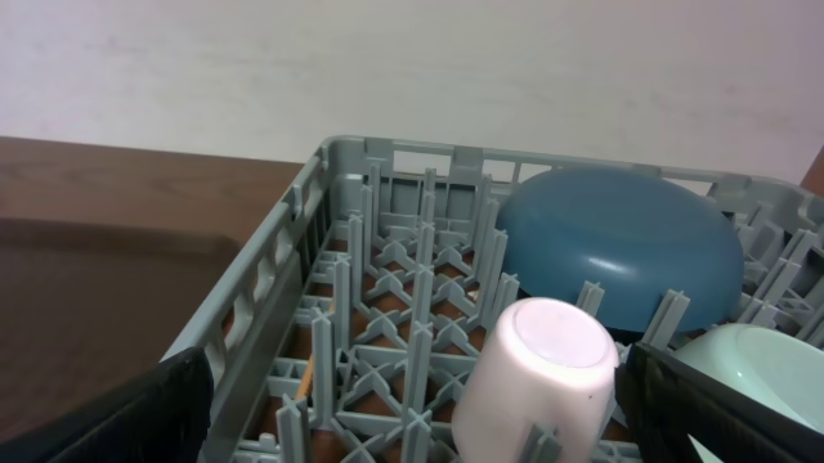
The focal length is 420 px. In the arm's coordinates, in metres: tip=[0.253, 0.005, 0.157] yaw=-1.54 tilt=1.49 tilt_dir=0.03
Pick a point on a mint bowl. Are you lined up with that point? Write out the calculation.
Mint bowl: at (755, 367)
Going straight down, the gripper lands: below the picture
Gap right in the picture ≈ 0.160 m
Gap up in the picture ≈ 0.070 m
Picture right, in the arm's axes = (cos(yaw), sin(yaw)) = (cos(-1.54), sin(-1.54)) = (0.031, -1.000)
Picture up, in the arm's axes = (-sin(yaw), cos(yaw)) = (1.000, 0.031)
Move = gap right × picture right + gap up × picture up = 0.160 × (0.031, -1.000) + 0.070 × (1.000, 0.031) = (0.075, -0.158) m
New position = tip + move = (0.253, 0.005) + (0.075, -0.158) = (0.328, -0.153) m
Distance to move = √(0.075² + (-0.158)²) = 0.175 m
Lined up (within 0.02 m)? 0.175 ≥ 0.02, so no
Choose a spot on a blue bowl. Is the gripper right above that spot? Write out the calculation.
Blue bowl: at (618, 251)
Going straight down, the gripper lands: below the picture
Gap right in the picture ≈ 0.149 m
Gap up in the picture ≈ 0.183 m
Picture right, in the arm's axes = (cos(yaw), sin(yaw)) = (cos(-1.54), sin(-1.54)) = (0.031, -1.000)
Picture up, in the arm's axes = (-sin(yaw), cos(yaw)) = (1.000, 0.031)
Move = gap right × picture right + gap up × picture up = 0.149 × (0.031, -1.000) + 0.183 × (1.000, 0.031) = (0.188, -0.143) m
New position = tip + move = (0.253, 0.005) + (0.188, -0.143) = (0.441, -0.138) m
Distance to move = √(0.188² + (-0.143)²) = 0.236 m
Lined up (within 0.02 m)? 0.236 ≥ 0.02, so no
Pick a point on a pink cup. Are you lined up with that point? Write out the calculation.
Pink cup: at (541, 373)
Going straight down, the gripper lands: below the picture
Gap right in the picture ≈ 0.060 m
Gap up in the picture ≈ 0.062 m
Picture right, in the arm's axes = (cos(yaw), sin(yaw)) = (cos(-1.54), sin(-1.54)) = (0.031, -1.000)
Picture up, in the arm's axes = (-sin(yaw), cos(yaw)) = (1.000, 0.031)
Move = gap right × picture right + gap up × picture up = 0.060 × (0.031, -1.000) + 0.062 × (1.000, 0.031) = (0.064, -0.058) m
New position = tip + move = (0.253, 0.005) + (0.064, -0.058) = (0.317, -0.053) m
Distance to move = √(0.064² + (-0.058)²) = 0.086 m
Lined up (within 0.02 m)? 0.086 ≥ 0.02, so no
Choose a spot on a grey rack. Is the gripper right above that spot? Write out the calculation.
Grey rack: at (278, 278)
Going straight down, the gripper lands: below the picture
Gap right in the picture ≈ -0.088 m
Gap up in the picture ≈ 0.173 m
Picture right, in the arm's axes = (cos(yaw), sin(yaw)) = (cos(-1.54), sin(-1.54)) = (0.031, -1.000)
Picture up, in the arm's axes = (-sin(yaw), cos(yaw)) = (1.000, 0.031)
Move = gap right × picture right + gap up × picture up = -0.088 × (0.031, -1.000) + 0.173 × (1.000, 0.031) = (0.170, 0.093) m
New position = tip + move = (0.253, 0.005) + (0.170, 0.093) = (0.423, 0.098) m
Distance to move = √(0.170² + 0.093²) = 0.194 m
Lined up (within 0.02 m)? 0.194 ≥ 0.02, so no
